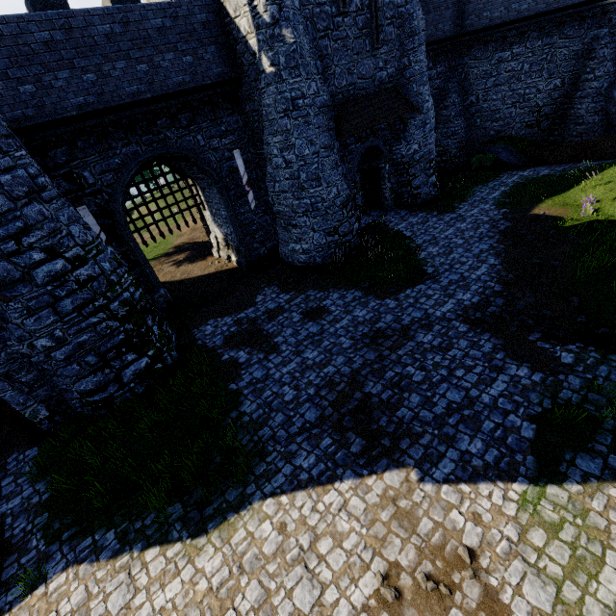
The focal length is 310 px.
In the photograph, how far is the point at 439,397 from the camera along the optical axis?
324 inches

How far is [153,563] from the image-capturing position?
6.69 m

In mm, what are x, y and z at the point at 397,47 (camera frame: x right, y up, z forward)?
(4560, 13333, 15773)

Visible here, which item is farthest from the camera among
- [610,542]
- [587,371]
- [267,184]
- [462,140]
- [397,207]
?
[462,140]

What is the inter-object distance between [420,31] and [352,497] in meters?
21.3

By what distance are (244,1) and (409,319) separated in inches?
525

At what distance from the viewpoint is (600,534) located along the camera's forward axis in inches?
215

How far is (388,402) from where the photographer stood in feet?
28.0

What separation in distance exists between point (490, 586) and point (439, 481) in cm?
174

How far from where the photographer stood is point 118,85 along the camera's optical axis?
11.1 m

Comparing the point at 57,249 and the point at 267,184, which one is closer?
the point at 57,249

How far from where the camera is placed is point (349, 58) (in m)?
14.0

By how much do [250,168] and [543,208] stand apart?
1525 centimetres

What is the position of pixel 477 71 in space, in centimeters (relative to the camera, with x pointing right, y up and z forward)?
(1158, 1611, 2100)

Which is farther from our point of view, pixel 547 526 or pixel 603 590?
pixel 547 526

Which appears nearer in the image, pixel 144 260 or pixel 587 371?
pixel 587 371

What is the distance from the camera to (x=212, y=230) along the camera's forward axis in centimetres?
1936

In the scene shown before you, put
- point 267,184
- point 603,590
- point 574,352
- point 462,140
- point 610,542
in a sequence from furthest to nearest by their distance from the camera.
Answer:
point 462,140 → point 267,184 → point 574,352 → point 610,542 → point 603,590

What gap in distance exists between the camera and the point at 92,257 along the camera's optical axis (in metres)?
9.69

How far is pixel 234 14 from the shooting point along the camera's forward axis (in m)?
12.2

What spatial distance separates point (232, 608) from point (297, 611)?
125 centimetres

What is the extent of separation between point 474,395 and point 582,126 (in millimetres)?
23094

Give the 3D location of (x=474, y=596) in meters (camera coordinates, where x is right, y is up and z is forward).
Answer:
(2.81, -4.85, 5.18)
